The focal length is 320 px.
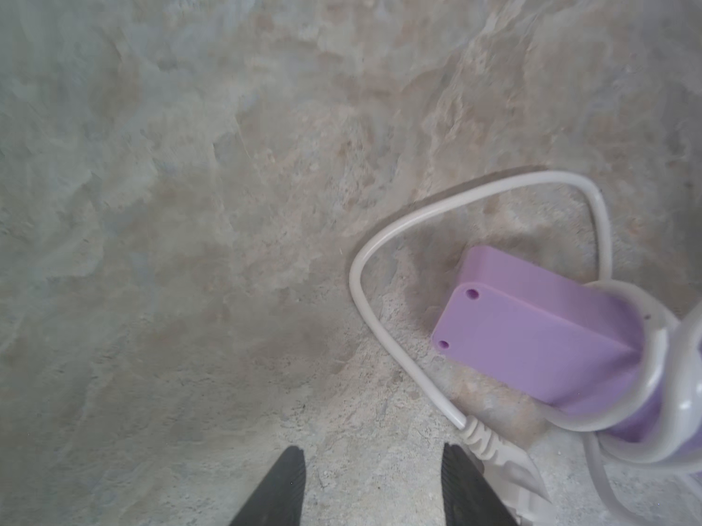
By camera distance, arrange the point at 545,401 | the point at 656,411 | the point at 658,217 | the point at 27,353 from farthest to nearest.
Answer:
the point at 658,217 → the point at 27,353 → the point at 545,401 → the point at 656,411

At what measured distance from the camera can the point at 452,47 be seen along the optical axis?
21.5cm

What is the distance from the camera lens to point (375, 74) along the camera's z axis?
210 mm

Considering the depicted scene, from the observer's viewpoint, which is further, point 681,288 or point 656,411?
point 681,288

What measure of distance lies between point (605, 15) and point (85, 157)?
0.36m

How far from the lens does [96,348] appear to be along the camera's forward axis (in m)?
0.17

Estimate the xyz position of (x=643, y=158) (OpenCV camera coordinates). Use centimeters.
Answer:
(19.8, -6.6, 20.0)

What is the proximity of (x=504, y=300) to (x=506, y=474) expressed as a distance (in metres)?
0.10

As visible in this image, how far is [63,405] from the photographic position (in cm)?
16.7

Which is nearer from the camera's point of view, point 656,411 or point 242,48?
point 656,411

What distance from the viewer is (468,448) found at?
0.16 metres

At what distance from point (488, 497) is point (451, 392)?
107mm

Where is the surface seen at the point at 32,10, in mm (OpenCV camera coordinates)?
(-192, -144, 215)

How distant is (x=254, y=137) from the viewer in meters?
0.20

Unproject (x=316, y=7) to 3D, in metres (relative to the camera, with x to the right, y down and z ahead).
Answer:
(-0.022, -0.159, 0.219)

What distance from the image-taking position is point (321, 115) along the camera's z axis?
20.3cm

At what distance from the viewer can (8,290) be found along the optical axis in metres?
0.18

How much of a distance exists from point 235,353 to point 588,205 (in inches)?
9.05

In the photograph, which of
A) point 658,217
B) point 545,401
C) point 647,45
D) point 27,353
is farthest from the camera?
point 647,45

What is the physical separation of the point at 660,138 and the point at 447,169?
0.506 feet

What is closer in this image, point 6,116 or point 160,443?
point 160,443

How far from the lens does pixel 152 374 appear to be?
0.17 m

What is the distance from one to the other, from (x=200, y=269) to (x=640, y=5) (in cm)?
35.3
